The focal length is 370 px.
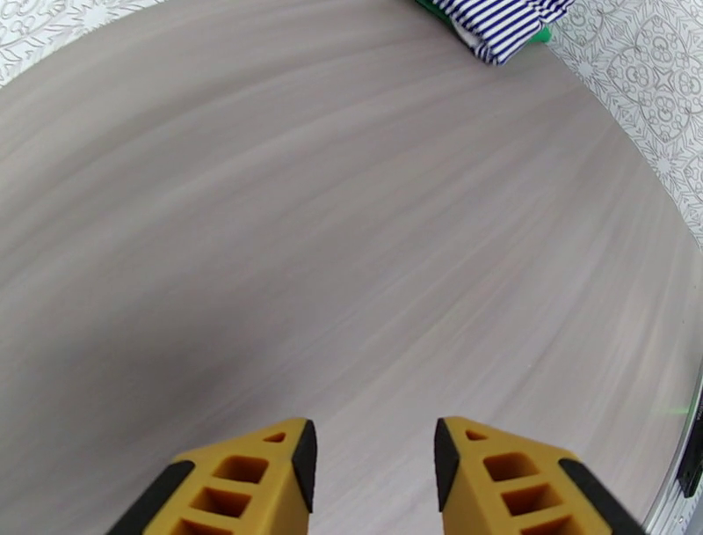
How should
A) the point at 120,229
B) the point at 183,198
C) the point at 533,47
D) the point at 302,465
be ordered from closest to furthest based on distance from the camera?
the point at 302,465 < the point at 120,229 < the point at 183,198 < the point at 533,47

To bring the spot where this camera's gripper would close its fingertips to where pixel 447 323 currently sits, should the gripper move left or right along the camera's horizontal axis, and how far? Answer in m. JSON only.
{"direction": "right", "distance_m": 0.049}

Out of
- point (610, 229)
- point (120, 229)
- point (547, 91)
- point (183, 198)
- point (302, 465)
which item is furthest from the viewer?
point (547, 91)

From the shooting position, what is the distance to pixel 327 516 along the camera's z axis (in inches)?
5.90

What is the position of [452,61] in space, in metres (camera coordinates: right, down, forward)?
(0.098, -0.217, 0.349)

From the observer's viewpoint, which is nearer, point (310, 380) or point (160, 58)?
point (310, 380)

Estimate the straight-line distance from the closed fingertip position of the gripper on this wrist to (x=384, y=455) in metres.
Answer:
0.10

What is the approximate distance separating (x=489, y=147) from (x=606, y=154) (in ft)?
0.78

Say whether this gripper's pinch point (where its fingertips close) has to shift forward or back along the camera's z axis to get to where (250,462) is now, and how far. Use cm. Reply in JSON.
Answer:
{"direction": "back", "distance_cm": 2.1}

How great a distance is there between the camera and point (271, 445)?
0.237 feet

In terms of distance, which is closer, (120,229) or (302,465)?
(302,465)

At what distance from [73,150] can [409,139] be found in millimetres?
250

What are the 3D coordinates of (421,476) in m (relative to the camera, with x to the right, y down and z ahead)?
(0.032, 0.116, 0.172)

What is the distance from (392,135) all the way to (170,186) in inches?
6.40

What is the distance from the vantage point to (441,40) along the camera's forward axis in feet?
1.19

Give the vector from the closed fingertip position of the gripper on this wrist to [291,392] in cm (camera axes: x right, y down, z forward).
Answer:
(-3.7, 1.6, 8.2)

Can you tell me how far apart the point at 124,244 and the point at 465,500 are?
198mm

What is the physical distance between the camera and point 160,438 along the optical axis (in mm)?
141

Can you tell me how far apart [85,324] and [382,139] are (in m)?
0.23

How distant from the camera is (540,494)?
55 millimetres

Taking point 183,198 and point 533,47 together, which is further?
point 533,47

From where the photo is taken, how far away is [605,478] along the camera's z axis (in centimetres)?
20.3

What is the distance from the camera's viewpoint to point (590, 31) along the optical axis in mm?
408

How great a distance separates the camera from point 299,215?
214 millimetres

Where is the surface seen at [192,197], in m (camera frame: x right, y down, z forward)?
(-0.098, -0.037, 0.197)

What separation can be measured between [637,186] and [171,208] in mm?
543

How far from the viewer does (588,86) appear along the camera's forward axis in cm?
47.1
